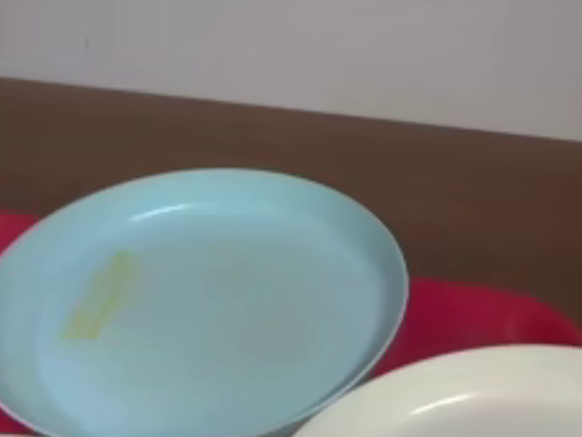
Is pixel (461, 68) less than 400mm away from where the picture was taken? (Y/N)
N
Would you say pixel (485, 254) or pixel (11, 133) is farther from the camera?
Pixel (11, 133)
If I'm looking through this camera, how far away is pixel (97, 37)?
669mm
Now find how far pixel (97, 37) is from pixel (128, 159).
144mm
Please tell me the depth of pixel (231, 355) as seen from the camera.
378mm
